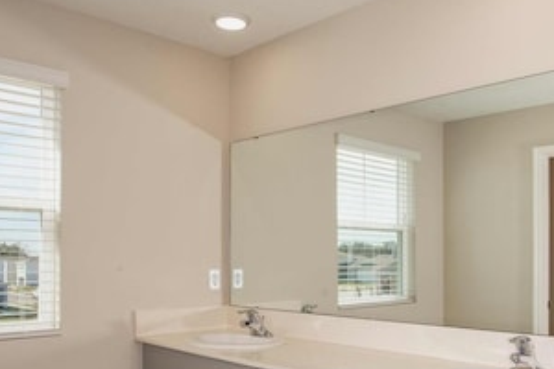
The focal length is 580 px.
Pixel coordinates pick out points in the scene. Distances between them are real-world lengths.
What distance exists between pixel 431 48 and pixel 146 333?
73.8 inches

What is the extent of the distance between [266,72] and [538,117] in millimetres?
1541

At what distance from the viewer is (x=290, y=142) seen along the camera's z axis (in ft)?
9.70

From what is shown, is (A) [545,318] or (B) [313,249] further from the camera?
(B) [313,249]

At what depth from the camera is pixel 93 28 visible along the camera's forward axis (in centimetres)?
292

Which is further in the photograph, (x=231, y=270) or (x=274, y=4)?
(x=231, y=270)

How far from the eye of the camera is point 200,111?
324cm

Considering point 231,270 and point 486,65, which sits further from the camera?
point 231,270

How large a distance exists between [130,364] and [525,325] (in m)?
1.88

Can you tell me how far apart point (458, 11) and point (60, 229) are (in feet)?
6.26

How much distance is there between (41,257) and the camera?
2656 mm

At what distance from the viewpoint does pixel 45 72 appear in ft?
8.93

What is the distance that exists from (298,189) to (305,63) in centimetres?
60

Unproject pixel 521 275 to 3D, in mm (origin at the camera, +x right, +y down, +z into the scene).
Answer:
(869, 322, 1937)

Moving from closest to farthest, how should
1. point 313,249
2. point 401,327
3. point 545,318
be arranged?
point 545,318 → point 401,327 → point 313,249

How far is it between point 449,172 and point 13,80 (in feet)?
6.10

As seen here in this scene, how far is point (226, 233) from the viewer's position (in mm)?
3226

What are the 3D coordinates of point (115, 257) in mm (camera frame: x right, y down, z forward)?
(-754, 358, 2822)

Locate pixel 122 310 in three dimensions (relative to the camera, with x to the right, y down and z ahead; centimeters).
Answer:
(-73, 62, 283)

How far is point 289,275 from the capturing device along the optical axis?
9.50ft

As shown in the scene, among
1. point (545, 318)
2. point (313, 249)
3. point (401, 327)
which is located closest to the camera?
point (545, 318)

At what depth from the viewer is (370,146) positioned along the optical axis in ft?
8.38

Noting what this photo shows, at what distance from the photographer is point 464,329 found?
6.77 feet
